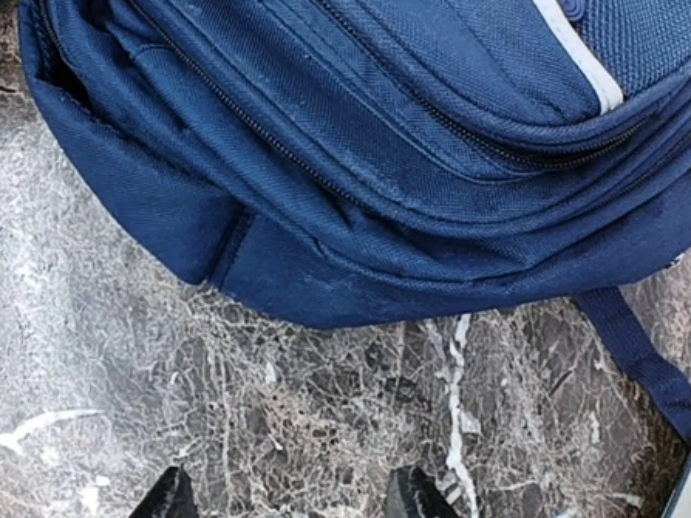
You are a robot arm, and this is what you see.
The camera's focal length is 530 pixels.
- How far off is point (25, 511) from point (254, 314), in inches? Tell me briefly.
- The distance from point (254, 314) to point (25, 511) is 5.5 inches.
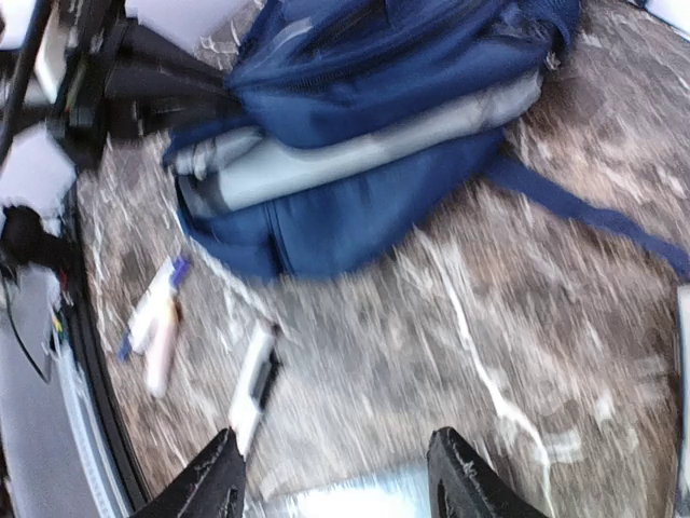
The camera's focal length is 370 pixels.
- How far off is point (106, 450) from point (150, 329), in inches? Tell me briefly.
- The distance from point (150, 329) to point (106, 450) is 6.8 inches.
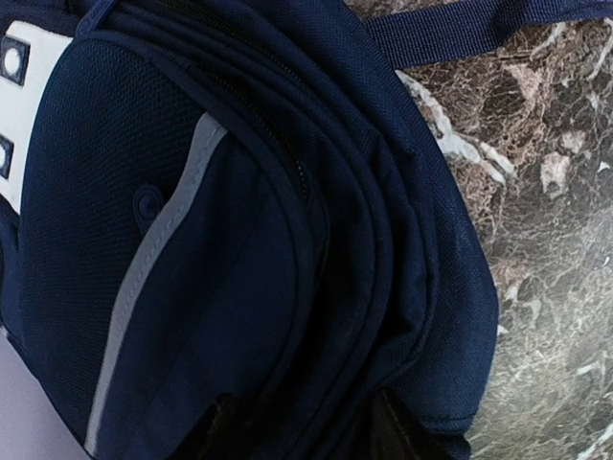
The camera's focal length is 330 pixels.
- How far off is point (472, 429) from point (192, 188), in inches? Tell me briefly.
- The distance from point (192, 188) to point (472, 429) is 5.8 inches.
